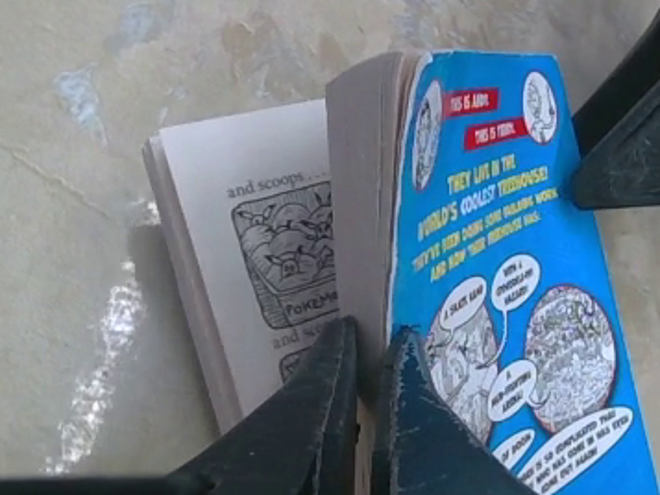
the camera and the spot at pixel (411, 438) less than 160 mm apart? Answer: yes
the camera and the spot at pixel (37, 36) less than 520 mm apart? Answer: yes
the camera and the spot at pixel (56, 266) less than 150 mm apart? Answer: no
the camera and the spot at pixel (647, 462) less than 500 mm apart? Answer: yes
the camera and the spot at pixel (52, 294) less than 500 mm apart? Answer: yes
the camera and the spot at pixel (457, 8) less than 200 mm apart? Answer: no
